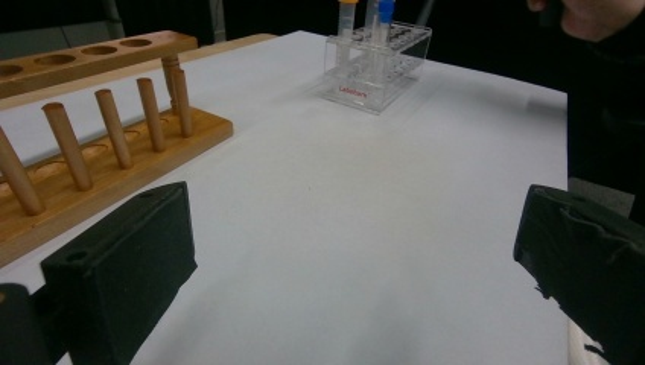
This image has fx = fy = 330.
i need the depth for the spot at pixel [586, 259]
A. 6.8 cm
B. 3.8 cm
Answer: A. 6.8 cm
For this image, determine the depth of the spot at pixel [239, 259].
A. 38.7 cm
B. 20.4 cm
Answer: B. 20.4 cm
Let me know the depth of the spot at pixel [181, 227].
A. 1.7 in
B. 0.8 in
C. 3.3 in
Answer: C. 3.3 in
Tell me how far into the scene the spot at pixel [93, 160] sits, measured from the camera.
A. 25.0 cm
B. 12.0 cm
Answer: A. 25.0 cm
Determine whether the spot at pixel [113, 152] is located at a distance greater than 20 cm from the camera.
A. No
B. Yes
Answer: B. Yes
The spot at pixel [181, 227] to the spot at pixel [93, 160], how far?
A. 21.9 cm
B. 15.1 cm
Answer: A. 21.9 cm
